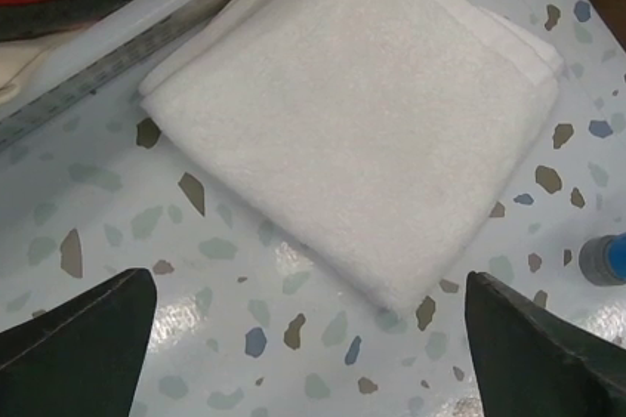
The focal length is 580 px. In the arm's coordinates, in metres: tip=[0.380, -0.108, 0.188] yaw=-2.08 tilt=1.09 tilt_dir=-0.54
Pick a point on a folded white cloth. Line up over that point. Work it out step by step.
Folded white cloth: at (352, 139)
Where the gripper would land: (303, 310)
Error right in the picture ≈ 0.026 m
Error up in the picture ≈ 0.089 m
Picture right, in the arm's axes = (cos(yaw), sin(yaw)) = (cos(-2.08), sin(-2.08)) = (-0.487, -0.873)
Picture up, in the arm's axes = (-sin(yaw), cos(yaw)) = (0.873, -0.487)
Move = error right * picture right + error up * picture up = 0.026 * (-0.487, -0.873) + 0.089 * (0.873, -0.487) = (0.065, -0.066) m
New position = tip + move = (0.380, -0.108) + (0.065, -0.066) = (0.445, -0.174) m
Length of the move = sqrt(0.065^2 + (-0.066)^2) = 0.093 m
Lined up before moving (within 0.02 m)? 0.093 >= 0.02, so no
